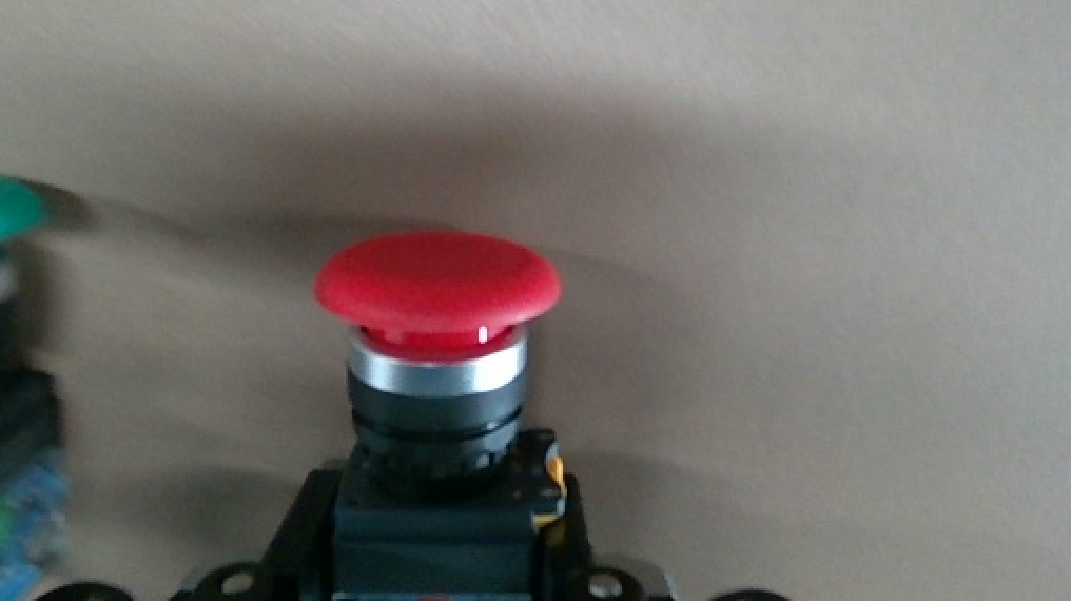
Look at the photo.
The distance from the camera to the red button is 12.1 cm.
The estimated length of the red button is 3.7 cm.
